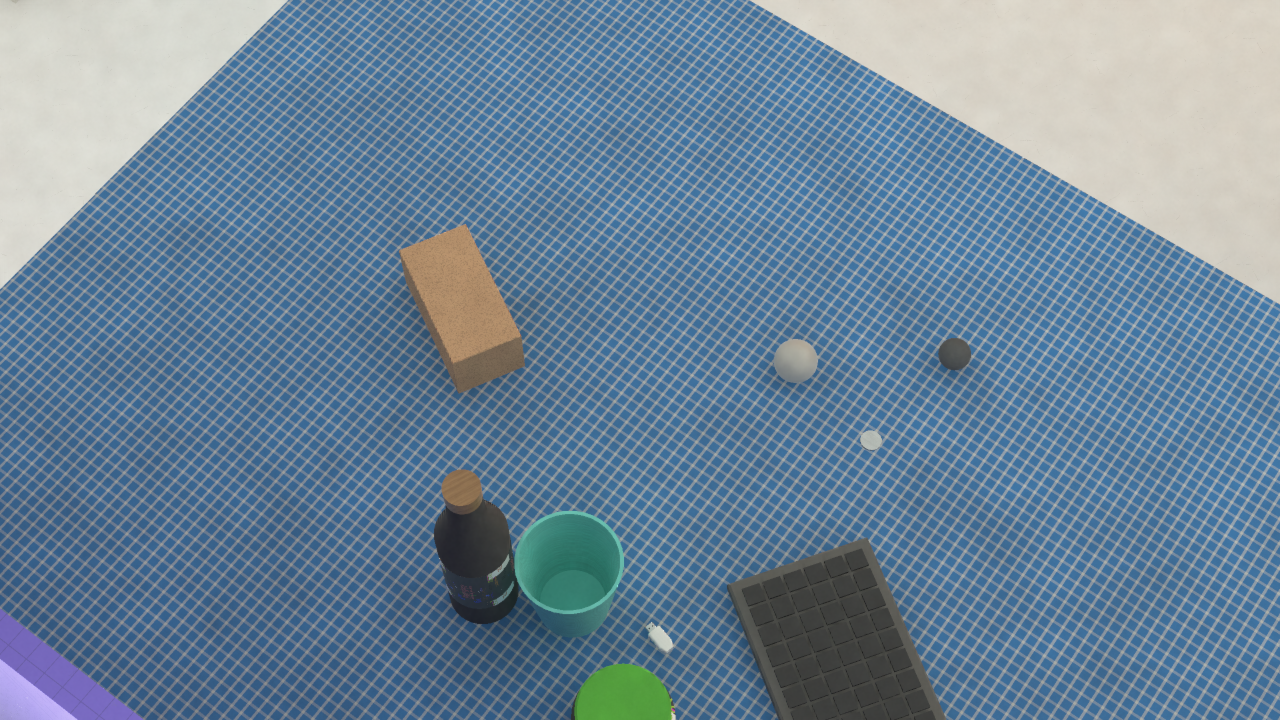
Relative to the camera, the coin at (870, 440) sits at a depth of 1.70 m.
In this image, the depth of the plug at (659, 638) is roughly 1.61 m.
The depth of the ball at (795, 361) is 1.69 m.
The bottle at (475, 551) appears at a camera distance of 1.49 m.
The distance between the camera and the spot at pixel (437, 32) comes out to 1.90 m.
